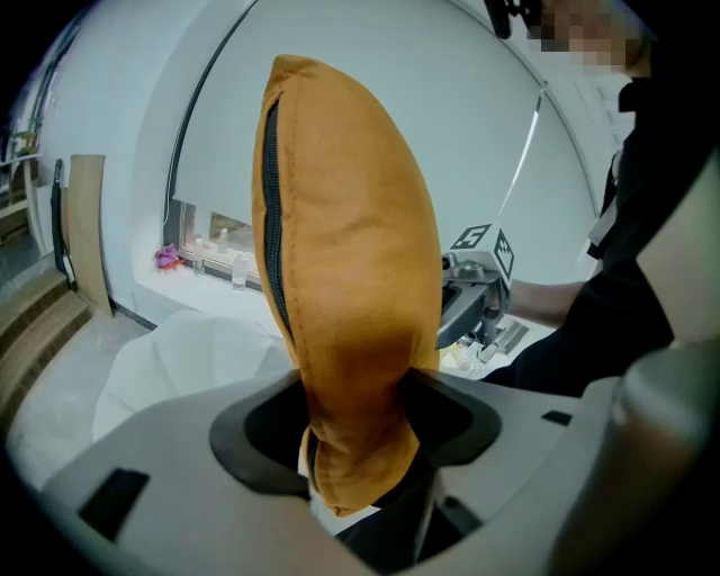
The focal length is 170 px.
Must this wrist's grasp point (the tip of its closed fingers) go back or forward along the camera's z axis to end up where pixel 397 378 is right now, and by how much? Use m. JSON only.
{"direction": "back", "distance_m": 0.030}

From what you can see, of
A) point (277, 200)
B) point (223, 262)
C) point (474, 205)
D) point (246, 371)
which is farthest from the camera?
point (223, 262)

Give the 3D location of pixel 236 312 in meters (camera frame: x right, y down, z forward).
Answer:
(-0.627, 0.130, 0.747)

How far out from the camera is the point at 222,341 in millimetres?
543

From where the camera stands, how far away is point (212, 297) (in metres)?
0.732

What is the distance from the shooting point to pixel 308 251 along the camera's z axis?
6.8 centimetres

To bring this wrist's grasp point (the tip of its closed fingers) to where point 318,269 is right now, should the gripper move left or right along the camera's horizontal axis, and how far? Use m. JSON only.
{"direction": "left", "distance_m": 0.025}

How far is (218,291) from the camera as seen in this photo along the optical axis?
0.789m

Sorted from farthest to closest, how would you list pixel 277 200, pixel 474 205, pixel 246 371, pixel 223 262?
pixel 223 262
pixel 474 205
pixel 246 371
pixel 277 200

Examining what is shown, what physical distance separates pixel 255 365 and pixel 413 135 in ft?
3.928

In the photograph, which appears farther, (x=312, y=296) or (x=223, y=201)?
(x=223, y=201)

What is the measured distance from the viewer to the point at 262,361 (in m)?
0.619

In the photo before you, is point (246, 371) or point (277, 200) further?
point (246, 371)

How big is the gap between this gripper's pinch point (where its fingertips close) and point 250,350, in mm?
702

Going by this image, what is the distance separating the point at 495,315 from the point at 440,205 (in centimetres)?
75.5

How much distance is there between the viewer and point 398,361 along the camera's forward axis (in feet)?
0.259

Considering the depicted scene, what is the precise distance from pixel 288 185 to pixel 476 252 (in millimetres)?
204

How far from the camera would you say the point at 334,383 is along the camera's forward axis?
72 millimetres

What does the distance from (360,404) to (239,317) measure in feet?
2.489

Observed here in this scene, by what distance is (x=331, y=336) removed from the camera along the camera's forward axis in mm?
69

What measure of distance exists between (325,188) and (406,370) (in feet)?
0.310

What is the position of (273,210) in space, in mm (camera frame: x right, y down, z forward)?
(-37, -32, 64)

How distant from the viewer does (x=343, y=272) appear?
71mm

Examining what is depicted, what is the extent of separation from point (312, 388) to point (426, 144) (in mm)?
938

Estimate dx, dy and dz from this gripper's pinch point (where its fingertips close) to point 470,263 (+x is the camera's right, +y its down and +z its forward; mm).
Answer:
(130, -82, 80)

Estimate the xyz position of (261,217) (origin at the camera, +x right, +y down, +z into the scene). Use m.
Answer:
(-0.044, -0.031, 0.066)

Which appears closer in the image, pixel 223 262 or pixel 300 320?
pixel 300 320
